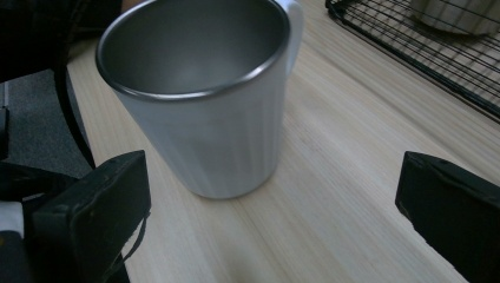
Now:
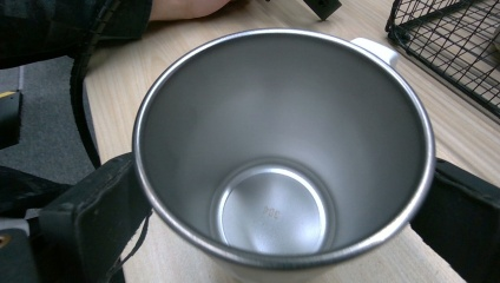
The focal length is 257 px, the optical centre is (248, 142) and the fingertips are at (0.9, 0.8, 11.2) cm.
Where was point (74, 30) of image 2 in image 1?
[55, 20]
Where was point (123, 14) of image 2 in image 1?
[97, 6]
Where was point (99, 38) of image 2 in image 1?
[77, 28]
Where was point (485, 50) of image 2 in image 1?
[404, 15]
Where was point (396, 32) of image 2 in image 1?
[333, 7]
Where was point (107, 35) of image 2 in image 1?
[85, 27]
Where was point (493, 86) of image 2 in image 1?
[408, 42]
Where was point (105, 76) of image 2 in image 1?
[86, 62]
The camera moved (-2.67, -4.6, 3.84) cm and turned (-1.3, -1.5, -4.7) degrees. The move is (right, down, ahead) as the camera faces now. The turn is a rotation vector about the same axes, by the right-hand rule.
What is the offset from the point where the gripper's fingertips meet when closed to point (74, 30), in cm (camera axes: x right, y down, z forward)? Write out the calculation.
In image 1: (55, 20)
Lens distortion: small
Without the rotation = (55, 20) rotated by (1.3, 1.5, 4.7) degrees = (74, 0)
Disparity in y = 0 - 30 = -30 px
Pixels from centre = 0 - 142 = -142 px
Depth = (focal length * move down - pixels from centre * move ahead) / disparity = (257 * (-4.6) - (-142) * 3.84) / (-30) = (-1182.2 - (-545.28)) / (-30) = -636.92 / (-30) = 21.2 cm
Right of the camera ~ -14.5 cm
Down from the camera ~ -9.4 cm
Offset = (right, down, depth) - fingertips = (-14.5, -9.4, 21.2) - (0.9, 0.8, 11.2) = (-15.4, -10.2, 10.0) cm
Is that point where the fingertips would close? no
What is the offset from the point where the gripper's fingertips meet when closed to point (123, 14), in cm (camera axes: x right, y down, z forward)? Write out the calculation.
In image 1: (97, 6)
Lens distortion: small
Without the rotation = (97, 6) rotated by (1.3, 1.5, 4.7) degrees = (116, -11)
Disparity in y = -11 - 14 = -25 px
Pixels from centre = -11 - 142 = -153 px
Depth = (focal length * move down - pixels from centre * move ahead) / disparity = (257 * (-4.6) - (-153) * 3.84) / (-25) = (-1182.2 - (-587.52)) / (-25) = -594.68 / (-25) = 23.8 cm
Right of the camera ~ -11.7 cm
Down from the camera ~ -12.0 cm
Offset = (right, down, depth) - fingertips = (-11.7, -12.0, 23.8) - (0.9, 0.8, 11.2) = (-12.6, -12.8, 12.6) cm
Is that point where the fingertips would close? no
